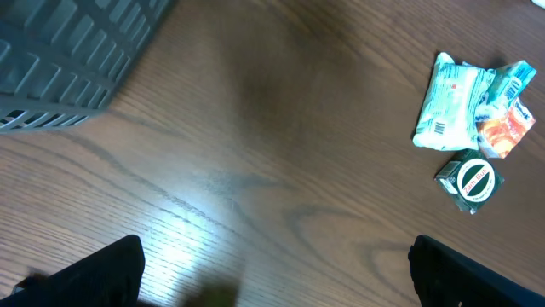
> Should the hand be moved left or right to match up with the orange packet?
Right.
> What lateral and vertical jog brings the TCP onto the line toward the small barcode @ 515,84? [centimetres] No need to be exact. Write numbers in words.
Right twenty-nine centimetres / up zero centimetres.
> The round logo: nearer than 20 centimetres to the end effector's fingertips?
No.
